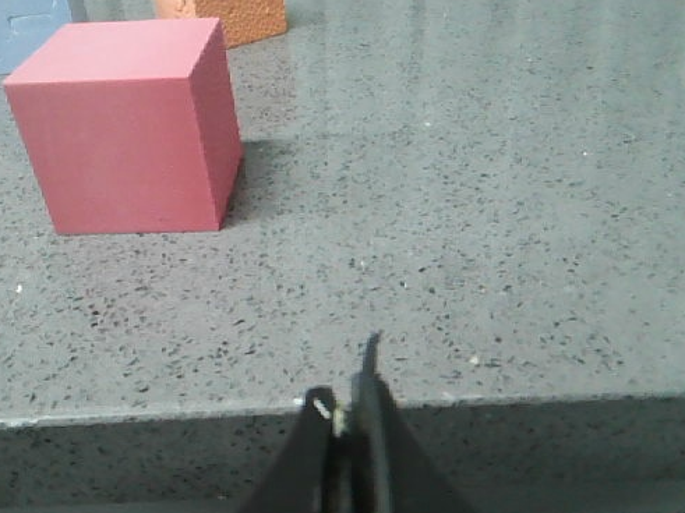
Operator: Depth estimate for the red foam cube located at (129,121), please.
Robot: about 9.0 in
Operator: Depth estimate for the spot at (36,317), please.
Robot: about 8.7 in
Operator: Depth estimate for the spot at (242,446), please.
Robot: about 7.5 in
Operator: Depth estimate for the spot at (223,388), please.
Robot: about 7.5 in
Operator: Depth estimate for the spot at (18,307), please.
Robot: about 8.8 in
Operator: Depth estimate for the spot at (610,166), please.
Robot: about 10.8 in
